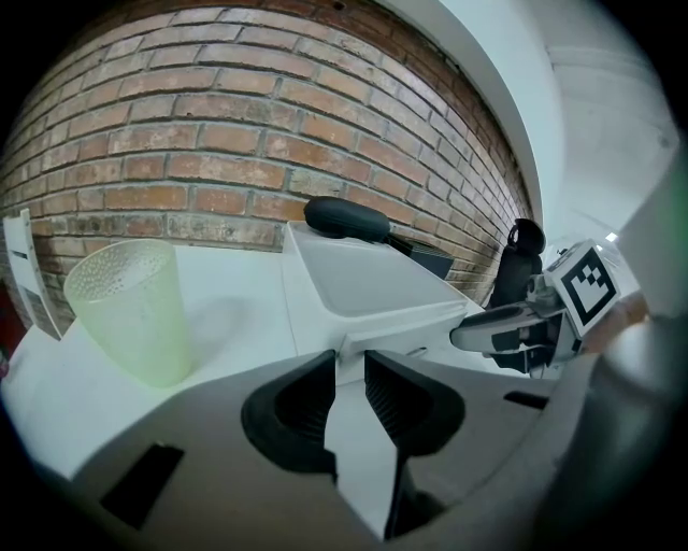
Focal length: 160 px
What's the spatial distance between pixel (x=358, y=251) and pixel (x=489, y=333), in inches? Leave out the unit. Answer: 7.2
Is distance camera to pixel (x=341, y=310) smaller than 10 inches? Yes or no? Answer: Yes
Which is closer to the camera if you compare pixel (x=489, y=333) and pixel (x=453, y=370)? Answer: pixel (x=453, y=370)
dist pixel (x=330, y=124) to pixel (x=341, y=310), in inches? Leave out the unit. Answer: 13.9
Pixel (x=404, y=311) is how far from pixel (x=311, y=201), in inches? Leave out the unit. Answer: 7.8
